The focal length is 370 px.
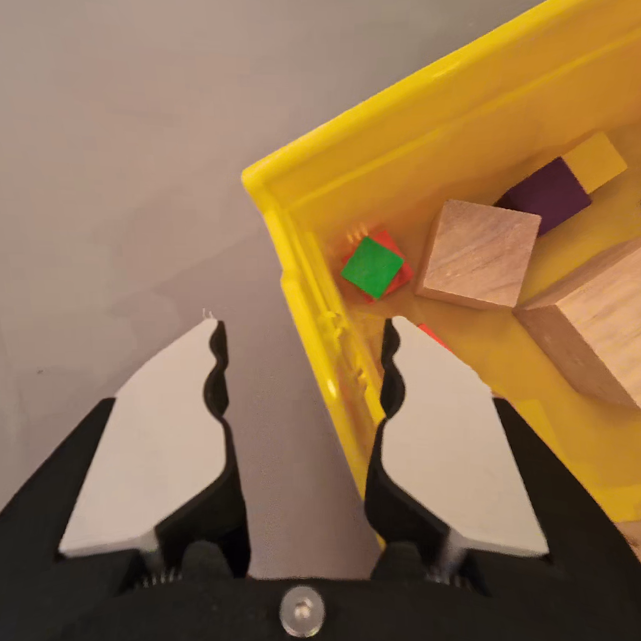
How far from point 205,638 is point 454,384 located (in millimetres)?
74

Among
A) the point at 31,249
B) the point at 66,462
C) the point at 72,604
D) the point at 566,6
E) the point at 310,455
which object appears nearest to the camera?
the point at 72,604

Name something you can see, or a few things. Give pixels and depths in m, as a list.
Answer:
- green cube (371, 267): 0.164 m
- pale grey worktop (52, 146): 0.251 m
- yellow plastic box (463, 97): 0.121 m

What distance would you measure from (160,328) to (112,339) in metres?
0.036

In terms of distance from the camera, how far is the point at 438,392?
92 mm

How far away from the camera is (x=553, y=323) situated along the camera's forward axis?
0.526 ft

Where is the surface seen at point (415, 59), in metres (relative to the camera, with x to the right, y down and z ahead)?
(0.049, -0.135, 0.213)

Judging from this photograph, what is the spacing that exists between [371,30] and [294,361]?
184mm

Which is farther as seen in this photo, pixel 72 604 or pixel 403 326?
pixel 403 326

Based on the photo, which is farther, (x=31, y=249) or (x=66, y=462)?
(x=31, y=249)

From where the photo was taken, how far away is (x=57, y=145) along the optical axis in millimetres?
250

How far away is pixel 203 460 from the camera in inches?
2.80

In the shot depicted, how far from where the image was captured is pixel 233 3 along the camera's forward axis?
0.760ft

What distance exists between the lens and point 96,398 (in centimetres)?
24.0

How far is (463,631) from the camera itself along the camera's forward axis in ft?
0.146

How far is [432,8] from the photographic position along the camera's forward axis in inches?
8.36

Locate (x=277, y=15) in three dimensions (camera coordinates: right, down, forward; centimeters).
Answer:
(-2.6, -17.0, 22.7)

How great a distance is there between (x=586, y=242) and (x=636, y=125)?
2.14 inches
